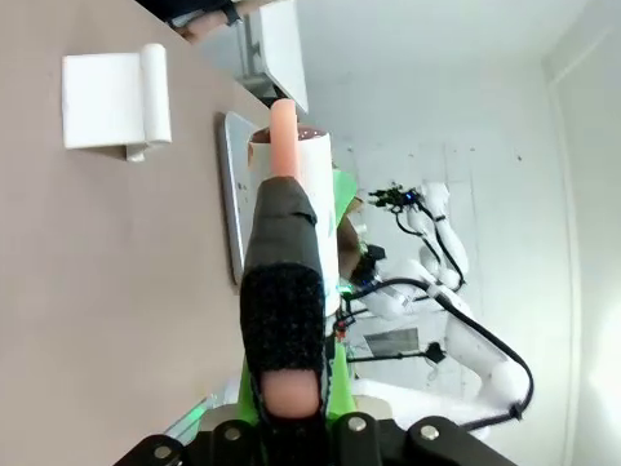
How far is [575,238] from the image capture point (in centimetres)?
368.2

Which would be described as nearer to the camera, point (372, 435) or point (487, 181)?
point (372, 435)

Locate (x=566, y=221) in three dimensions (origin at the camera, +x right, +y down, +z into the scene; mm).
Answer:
(2317, -129, 3804)

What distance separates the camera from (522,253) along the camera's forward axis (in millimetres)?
3910

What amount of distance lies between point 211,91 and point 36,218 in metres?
0.534

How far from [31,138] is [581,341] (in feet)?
13.939

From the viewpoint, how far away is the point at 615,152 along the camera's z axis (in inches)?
110.67

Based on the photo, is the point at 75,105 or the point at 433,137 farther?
the point at 433,137

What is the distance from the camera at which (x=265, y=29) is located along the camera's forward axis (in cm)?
138.9

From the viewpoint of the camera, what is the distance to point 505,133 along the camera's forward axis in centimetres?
396.0

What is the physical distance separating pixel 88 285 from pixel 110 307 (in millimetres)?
46

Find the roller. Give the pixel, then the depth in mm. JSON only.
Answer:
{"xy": [284, 258], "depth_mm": 92}

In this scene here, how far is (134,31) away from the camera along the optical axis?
579 mm

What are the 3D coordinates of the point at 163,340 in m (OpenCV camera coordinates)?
(-0.195, 0.141, 0.585)

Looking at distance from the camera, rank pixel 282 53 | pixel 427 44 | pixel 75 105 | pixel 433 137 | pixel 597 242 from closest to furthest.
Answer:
pixel 75 105, pixel 282 53, pixel 597 242, pixel 427 44, pixel 433 137

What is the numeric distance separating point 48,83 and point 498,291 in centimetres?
411.8

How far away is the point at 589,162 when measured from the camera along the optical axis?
3260mm

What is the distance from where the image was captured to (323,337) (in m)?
0.097
